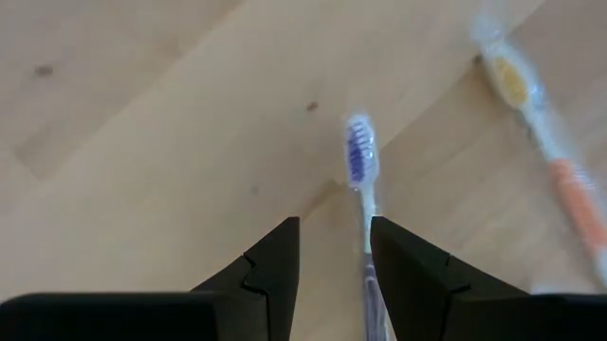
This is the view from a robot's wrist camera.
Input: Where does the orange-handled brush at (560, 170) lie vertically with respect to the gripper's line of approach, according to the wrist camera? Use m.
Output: up: 0.004 meters
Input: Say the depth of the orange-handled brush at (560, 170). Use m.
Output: about 0.153 meters
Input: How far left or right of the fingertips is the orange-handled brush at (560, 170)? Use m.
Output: right: 0.118 meters
